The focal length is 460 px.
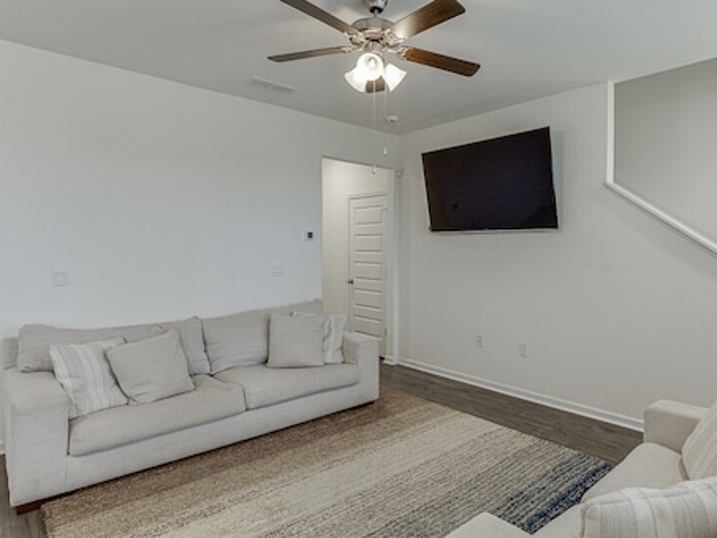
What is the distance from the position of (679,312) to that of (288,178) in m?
3.36

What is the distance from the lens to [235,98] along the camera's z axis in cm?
391

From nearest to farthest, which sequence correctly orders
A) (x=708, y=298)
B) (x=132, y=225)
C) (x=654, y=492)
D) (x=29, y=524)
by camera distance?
(x=654, y=492) → (x=29, y=524) → (x=708, y=298) → (x=132, y=225)

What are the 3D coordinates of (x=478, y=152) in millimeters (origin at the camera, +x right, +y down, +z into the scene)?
(1094, -1049, 3972)

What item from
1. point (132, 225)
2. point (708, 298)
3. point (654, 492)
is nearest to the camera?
point (654, 492)

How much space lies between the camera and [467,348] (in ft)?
14.6

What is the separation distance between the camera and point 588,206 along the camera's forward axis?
350 centimetres

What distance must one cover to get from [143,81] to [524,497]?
3.76 m

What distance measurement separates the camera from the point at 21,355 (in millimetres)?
2934

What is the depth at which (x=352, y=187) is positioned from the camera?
18.8 feet

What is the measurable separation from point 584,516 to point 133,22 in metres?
3.13

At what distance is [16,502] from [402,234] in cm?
377

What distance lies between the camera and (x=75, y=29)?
9.15ft

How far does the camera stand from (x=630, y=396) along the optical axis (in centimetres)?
330

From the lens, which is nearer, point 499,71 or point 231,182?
point 499,71

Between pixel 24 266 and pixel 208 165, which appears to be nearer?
pixel 24 266

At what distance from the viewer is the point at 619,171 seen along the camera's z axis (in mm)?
4391

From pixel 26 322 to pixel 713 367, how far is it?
15.0 feet

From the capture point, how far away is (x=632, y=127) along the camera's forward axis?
4260 mm

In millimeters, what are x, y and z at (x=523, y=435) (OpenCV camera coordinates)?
(1166, 1165, 3143)

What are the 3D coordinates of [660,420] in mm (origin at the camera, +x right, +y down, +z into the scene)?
(1386, 688, 1987)

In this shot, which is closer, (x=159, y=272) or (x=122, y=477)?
(x=122, y=477)

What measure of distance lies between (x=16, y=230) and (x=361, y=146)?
2.95m
